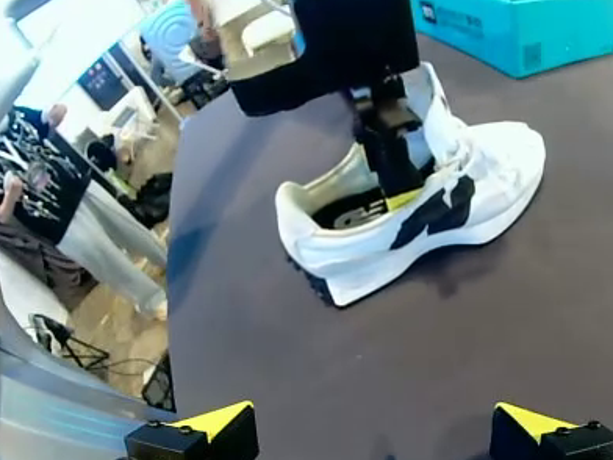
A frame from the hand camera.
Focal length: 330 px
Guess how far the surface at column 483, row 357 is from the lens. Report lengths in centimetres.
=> 22.7
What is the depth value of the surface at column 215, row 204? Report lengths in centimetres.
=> 54.5
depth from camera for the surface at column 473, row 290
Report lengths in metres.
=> 0.266
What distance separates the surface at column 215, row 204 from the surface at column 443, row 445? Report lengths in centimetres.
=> 48.1
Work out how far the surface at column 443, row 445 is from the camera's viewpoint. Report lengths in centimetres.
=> 20.2
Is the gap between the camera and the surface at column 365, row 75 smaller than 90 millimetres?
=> No
